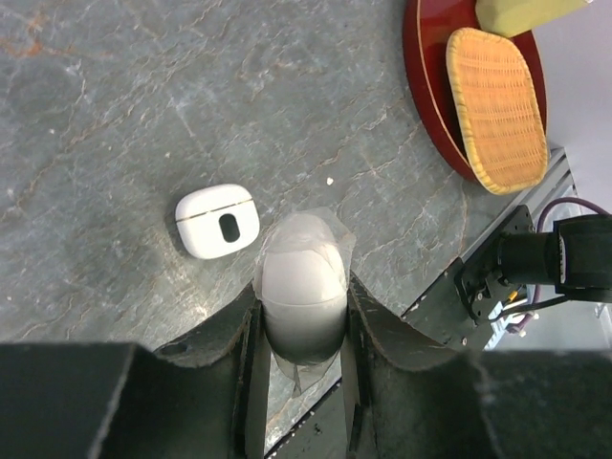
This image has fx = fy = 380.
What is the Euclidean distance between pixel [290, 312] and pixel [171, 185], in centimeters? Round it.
roughly 18 centimeters
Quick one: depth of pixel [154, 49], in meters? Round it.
About 0.24 meters from the camera.
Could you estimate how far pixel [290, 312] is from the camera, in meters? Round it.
The camera is 0.10 meters from pixel [290, 312].
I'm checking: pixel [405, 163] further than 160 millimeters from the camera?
yes
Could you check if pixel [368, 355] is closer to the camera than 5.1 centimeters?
no
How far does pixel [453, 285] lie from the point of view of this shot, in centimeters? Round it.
I'd say 42 centimeters.
